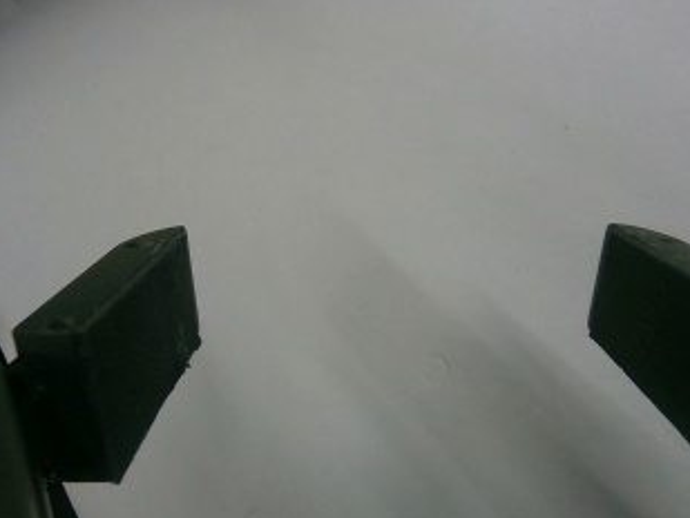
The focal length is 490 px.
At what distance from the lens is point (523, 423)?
0.12 meters

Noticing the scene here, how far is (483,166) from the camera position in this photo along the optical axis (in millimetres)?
158

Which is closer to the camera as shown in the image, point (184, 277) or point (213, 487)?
point (184, 277)

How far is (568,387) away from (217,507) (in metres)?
0.10

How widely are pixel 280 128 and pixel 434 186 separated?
0.07 meters

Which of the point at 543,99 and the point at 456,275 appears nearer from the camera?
the point at 456,275

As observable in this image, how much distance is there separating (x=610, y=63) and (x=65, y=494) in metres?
0.22

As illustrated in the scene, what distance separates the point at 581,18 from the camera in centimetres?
17.9

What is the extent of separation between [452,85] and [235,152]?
85 millimetres

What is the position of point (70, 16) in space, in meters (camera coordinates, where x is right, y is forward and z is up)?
(-0.150, 0.268, 0.132)

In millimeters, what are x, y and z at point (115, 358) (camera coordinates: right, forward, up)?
(-33, 70, -14)

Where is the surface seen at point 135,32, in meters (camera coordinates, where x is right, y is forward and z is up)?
(-0.105, 0.245, 0.114)

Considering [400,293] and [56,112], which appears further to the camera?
[56,112]

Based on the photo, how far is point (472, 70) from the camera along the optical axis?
0.589 feet

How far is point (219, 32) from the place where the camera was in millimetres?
228

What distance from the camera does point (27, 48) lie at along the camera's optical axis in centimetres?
26.2

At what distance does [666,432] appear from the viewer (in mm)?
111

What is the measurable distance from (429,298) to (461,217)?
0.03 m

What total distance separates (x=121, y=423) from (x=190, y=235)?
0.356 ft

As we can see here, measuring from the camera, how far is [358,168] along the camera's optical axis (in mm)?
170

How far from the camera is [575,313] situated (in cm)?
12.9

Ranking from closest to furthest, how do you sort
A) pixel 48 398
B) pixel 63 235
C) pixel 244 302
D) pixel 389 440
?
pixel 48 398
pixel 389 440
pixel 244 302
pixel 63 235

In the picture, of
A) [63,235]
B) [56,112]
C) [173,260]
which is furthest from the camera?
[56,112]
